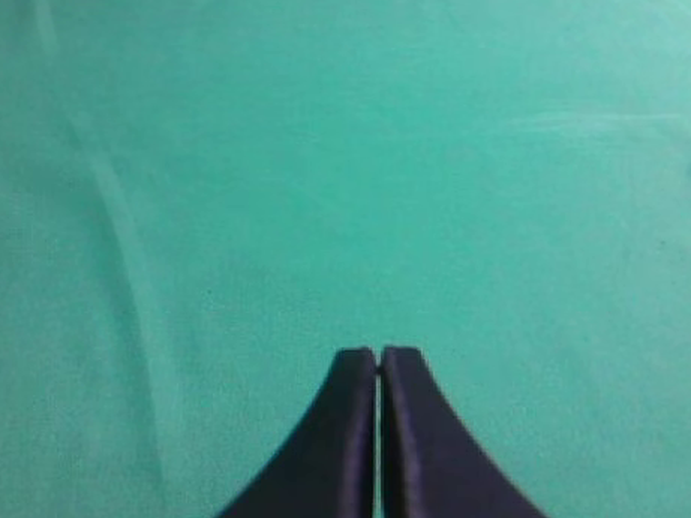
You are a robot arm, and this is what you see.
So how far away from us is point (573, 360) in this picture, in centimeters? 28.0 centimeters
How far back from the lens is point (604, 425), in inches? 10.3 inches
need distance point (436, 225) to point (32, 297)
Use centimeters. 18.0 centimeters
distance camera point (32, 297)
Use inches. 12.8 inches
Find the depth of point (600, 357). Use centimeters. 28.1 centimeters
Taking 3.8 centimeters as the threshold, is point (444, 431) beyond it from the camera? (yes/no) yes
